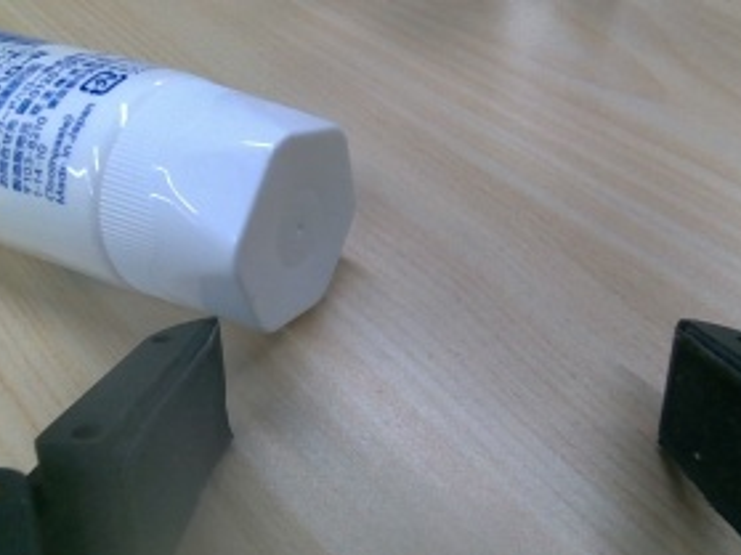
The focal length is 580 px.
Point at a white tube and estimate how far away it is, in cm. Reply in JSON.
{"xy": [78, 152], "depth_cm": 8.6}
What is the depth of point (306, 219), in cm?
9.5
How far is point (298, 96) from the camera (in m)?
0.146
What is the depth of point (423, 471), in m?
0.102
